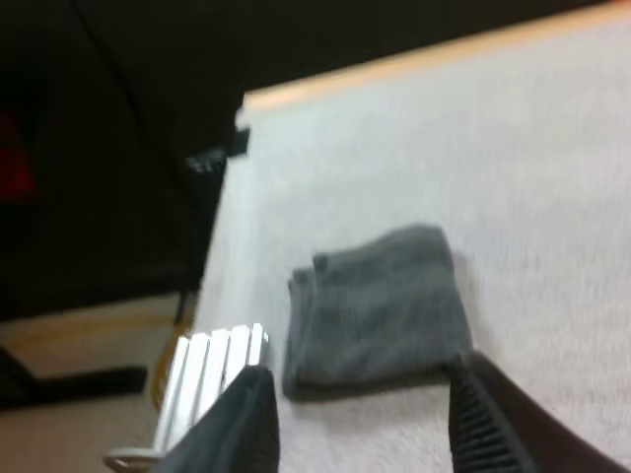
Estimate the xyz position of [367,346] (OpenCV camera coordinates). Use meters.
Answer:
(0.030, 0.079, 0.477)

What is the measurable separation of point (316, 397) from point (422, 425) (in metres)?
0.087

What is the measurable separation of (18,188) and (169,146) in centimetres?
37.2

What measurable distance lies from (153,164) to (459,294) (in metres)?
0.823

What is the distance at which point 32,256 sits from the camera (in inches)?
55.87

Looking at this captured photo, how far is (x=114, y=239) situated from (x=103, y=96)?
0.396 meters

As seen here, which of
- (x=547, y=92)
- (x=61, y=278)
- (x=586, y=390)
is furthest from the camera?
(x=61, y=278)

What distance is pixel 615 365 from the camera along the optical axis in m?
0.422

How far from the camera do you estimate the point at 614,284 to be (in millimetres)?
472

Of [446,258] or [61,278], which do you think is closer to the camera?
[446,258]

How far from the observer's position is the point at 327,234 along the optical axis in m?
0.614

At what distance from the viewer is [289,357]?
49.9cm

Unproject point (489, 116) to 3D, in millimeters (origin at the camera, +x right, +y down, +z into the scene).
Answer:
(182, -148, 686)

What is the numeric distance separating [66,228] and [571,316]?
116.3 cm

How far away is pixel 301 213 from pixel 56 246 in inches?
37.12

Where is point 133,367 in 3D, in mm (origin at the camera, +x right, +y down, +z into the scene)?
(-461, 283, 1420)

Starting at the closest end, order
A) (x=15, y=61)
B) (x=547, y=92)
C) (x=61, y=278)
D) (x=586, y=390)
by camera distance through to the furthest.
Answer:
(x=586, y=390) → (x=547, y=92) → (x=15, y=61) → (x=61, y=278)

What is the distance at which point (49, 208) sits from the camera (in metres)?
1.288

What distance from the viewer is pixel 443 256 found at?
1.681 feet

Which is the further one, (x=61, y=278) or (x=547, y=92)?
(x=61, y=278)

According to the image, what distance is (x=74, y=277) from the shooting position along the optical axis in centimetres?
146.9

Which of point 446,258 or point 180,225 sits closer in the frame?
point 446,258

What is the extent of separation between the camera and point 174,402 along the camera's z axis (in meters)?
0.499
